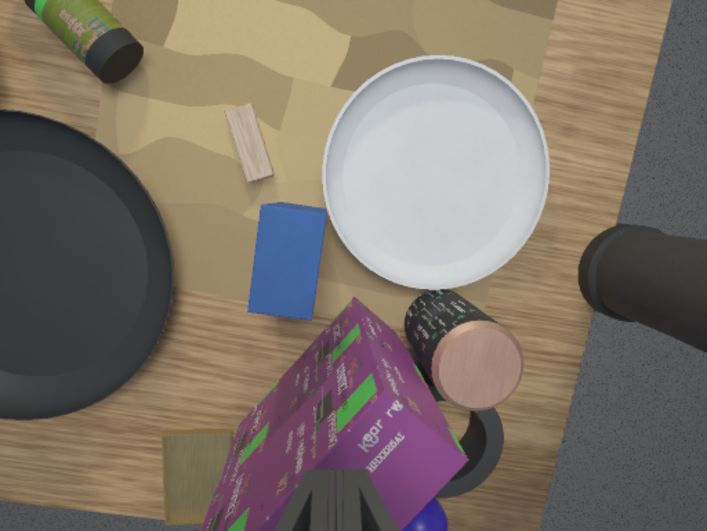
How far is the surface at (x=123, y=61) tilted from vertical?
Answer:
0 deg
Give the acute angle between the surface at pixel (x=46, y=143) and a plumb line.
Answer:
66 deg
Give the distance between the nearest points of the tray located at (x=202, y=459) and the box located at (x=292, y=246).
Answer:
15.3 cm
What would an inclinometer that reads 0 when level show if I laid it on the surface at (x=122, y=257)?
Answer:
0 deg
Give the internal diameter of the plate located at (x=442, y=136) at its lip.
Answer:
19.0 cm
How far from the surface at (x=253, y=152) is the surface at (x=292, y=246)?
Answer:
15.3 cm
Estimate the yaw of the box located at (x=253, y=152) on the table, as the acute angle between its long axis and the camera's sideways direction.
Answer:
74 deg
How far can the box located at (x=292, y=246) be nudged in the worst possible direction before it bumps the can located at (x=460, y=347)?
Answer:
8.9 cm
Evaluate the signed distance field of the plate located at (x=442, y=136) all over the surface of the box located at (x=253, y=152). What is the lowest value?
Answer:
4.3 cm
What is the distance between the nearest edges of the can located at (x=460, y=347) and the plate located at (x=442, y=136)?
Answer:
0.4 cm
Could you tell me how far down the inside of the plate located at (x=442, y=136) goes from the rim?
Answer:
1.9 cm
